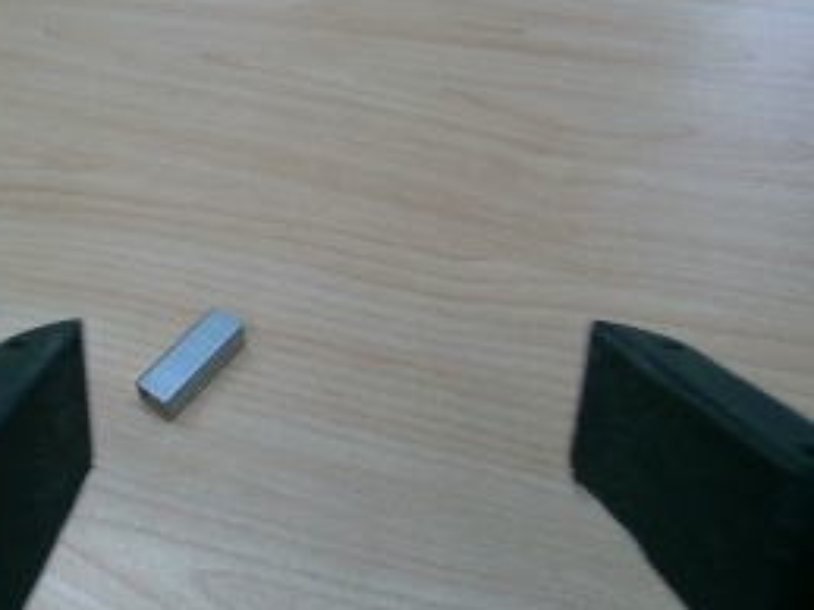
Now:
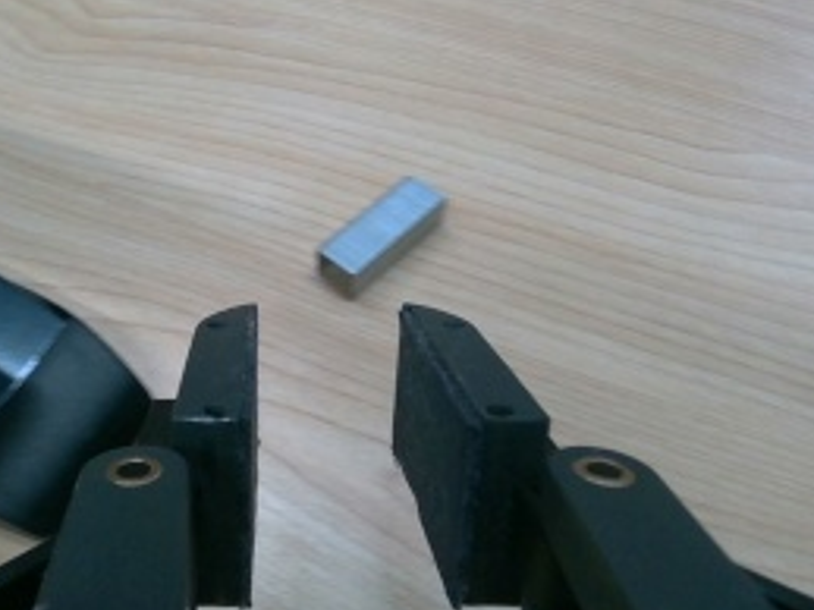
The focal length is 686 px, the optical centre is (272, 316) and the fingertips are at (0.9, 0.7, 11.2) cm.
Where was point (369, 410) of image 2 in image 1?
[184, 518]
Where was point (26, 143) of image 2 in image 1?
out of view
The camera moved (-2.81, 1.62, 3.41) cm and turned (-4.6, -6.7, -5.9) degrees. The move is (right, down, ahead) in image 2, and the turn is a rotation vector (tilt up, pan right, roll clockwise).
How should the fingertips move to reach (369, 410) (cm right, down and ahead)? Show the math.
Match in image 1: (184, 518)
Lens distortion: small
With the camera's turn undone = (184, 518) rotated by (4.6, 6.7, 5.9) degrees = (249, 452)
Disparity in x = 249 - 369 = -120 px
Pixels from centre = 249 - 272 = -23 px
Depth = (focal length * move right - pixels from centre * move ahead) / disparity = (686 * (-2.81) - (-23) * 3.41) / (-120) = (-1927.66 - (-78.43)) / (-120) = -1849.23 / (-120) = 15.4 cm
Right of the camera = (x - centre x) * depth / focal length = (369 - 272) * 15.4 / 686 = 2.2 cm
Down from the camera = (y - centre y) * depth / focal length = (410 - 316) * 15.4 / 686 = 2.1 cm
Offset = (right, down, depth) - fingertips = (2.2, 2.1, 15.4) - (0.9, 0.7, 11.2) = (1.3, 1.4, 4.2) cm
Between the fingers? no
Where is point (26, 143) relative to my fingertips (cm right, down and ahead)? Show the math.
Match in image 1: out of view, so can't triangulate
Estimated depth ≈ 21.7 cm
Right of the camera = (x - centre x) * depth / focal length = (26 - 272) * 21.7 / 686 = -7.8 cm
Down from the camera = (y - centre y) * depth / focal length = (143 - 316) * 21.7 / 686 = -5.5 cm
Offset = (right, down, depth) - fingertips = (-7.8, -5.5, 21.7) - (0.9, 0.7, 11.2) = (-8.7, -6.2, 10.5) cm
Between the fingers? no
